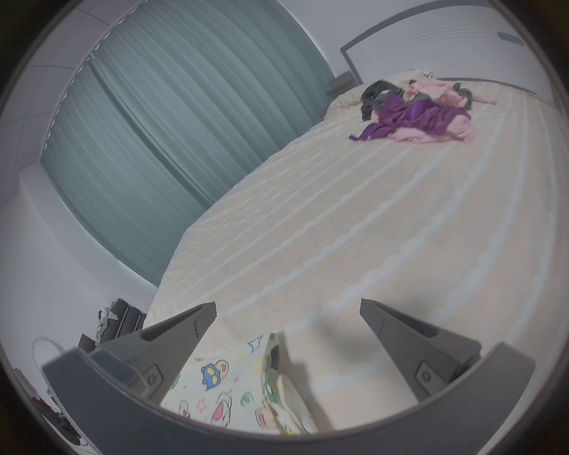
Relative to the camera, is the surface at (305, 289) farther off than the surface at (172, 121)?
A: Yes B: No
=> B: No
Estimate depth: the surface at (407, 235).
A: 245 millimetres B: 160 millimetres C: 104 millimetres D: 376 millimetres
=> B: 160 millimetres
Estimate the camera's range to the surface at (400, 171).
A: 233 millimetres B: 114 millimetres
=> A: 233 millimetres
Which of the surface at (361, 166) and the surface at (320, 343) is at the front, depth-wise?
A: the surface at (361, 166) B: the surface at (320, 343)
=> B: the surface at (320, 343)
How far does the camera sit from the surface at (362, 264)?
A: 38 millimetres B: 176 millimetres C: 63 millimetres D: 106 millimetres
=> B: 176 millimetres
